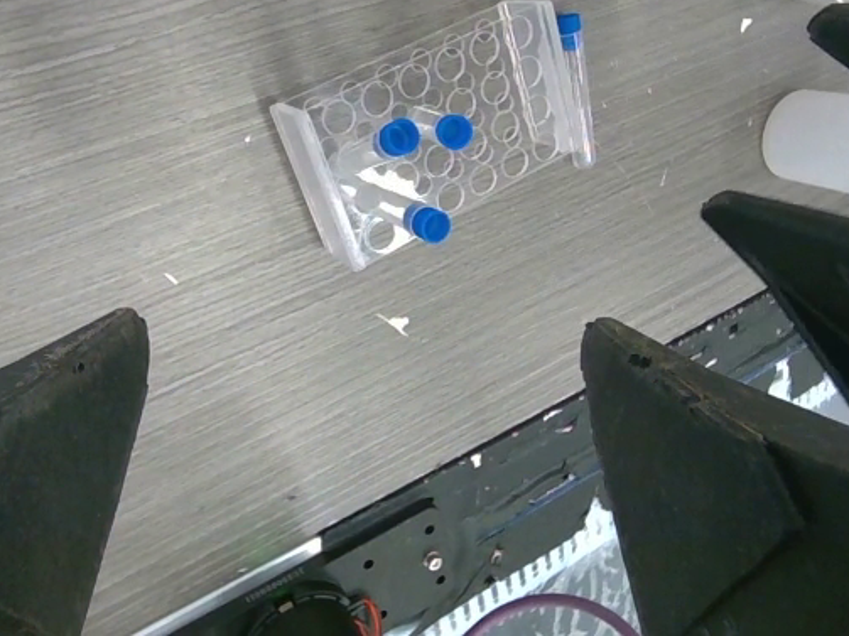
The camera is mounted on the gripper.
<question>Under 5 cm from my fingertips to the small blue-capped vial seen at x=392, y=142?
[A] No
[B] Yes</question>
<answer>A</answer>
